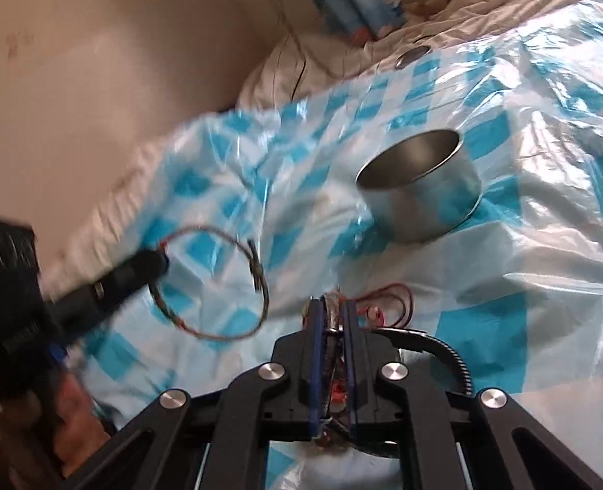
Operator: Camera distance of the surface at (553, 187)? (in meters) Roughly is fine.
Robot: 0.16 m.
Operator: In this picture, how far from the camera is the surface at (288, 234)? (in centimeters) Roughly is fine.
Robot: 36 cm.
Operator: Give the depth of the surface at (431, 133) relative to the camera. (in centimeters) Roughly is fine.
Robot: 26 cm.
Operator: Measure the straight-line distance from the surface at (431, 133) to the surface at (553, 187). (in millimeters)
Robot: 127 mm.
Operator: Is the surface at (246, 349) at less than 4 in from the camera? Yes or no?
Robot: No.
